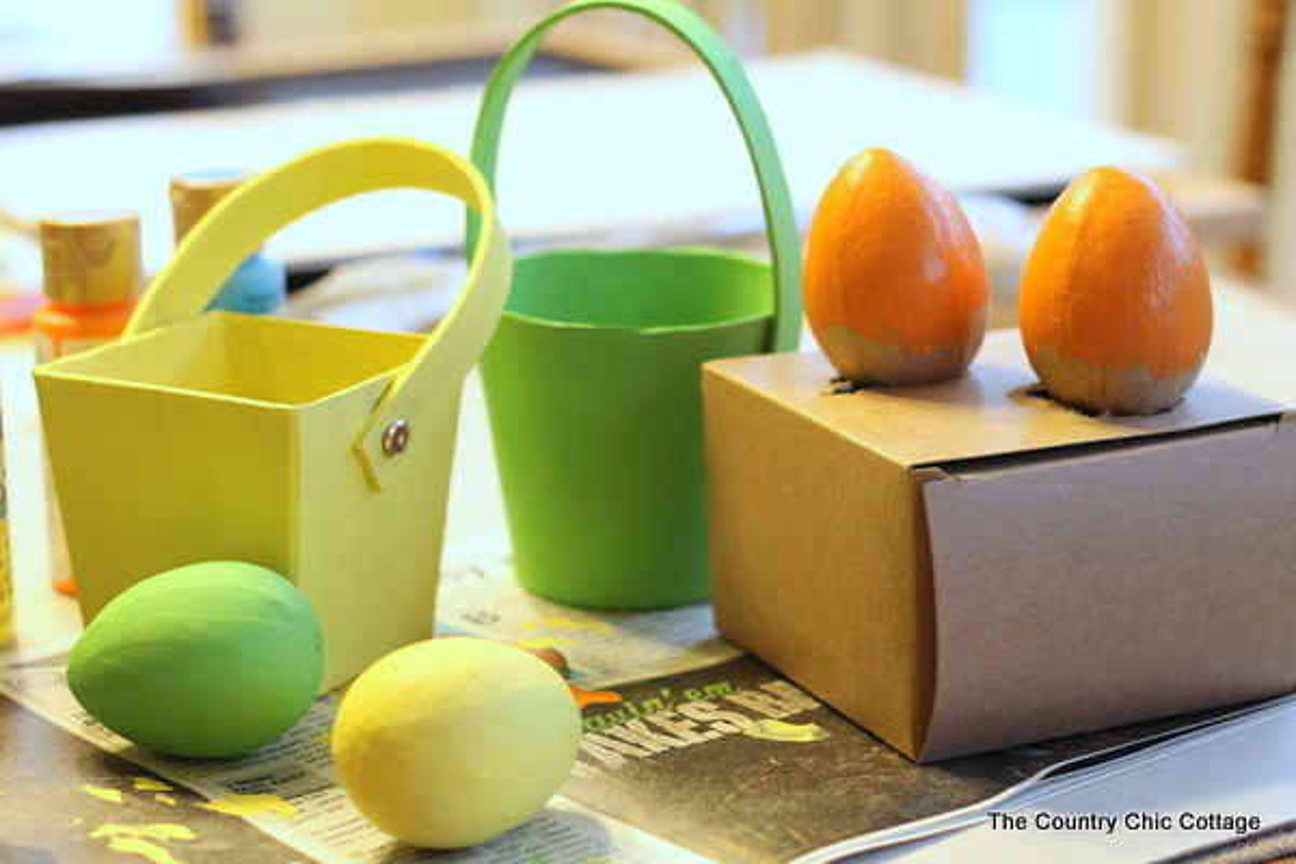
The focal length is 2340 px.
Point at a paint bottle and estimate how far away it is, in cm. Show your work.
Pixel: (85, 309)
Edges: (55, 586), (98, 210)
Span in pixels = √((98 - 55)² + (586 - 210)²) = 378 px
Physical span ≈ 10.7 cm
Depth = focal length × physical span / span in pixels = 2340 × 10.7 / 378 = 66.2 cm
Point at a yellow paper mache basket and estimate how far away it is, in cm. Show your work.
Pixel: (277, 420)
Edges: (87, 618), (463, 160)
Span in pixels = √((463 - 87)² + (618 - 160)²) = 593 px
Physical span ≈ 15.5 cm
Depth = focal length × physical span / span in pixels = 2340 × 15.5 / 593 = 61.2 cm
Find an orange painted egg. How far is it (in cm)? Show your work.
Pixel: (1115, 297)
Edges: (1109, 167), (1122, 413)
Span in pixels = √((1122 - 1109)² + (413 - 167)²) = 246 px
Physical span ≈ 6.2 cm
Depth = focal length × physical span / span in pixels = 2340 × 6.2 / 246 = 59.0 cm
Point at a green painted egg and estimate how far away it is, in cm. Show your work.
Pixel: (201, 659)
Edges: (68, 679), (322, 644)
Span in pixels = √((322 - 68)² + (679 - 644)²) = 256 px
Physical span ≈ 6.2 cm
Depth = focal length × physical span / span in pixels = 2340 × 6.2 / 256 = 56.7 cm
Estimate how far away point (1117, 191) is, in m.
0.588
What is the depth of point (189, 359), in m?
0.660
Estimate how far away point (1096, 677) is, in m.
0.588
